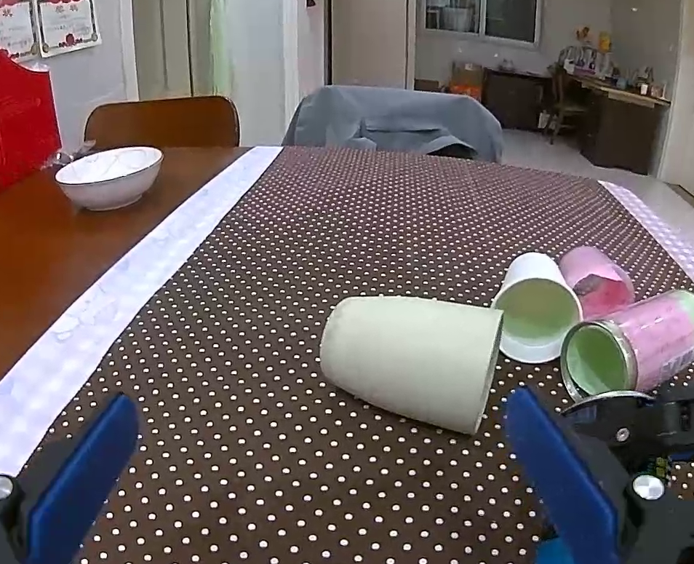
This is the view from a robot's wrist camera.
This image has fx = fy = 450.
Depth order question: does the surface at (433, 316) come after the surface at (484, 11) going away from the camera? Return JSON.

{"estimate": false}

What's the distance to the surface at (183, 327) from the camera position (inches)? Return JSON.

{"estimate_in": 13.8}

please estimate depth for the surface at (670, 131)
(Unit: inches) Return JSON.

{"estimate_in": 118.8}

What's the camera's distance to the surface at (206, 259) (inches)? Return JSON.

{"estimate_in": 17.8}

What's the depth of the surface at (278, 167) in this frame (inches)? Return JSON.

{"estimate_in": 28.2}

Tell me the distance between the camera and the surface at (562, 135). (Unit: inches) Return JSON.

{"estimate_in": 166.7}

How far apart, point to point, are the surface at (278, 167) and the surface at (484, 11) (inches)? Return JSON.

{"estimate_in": 185.3}

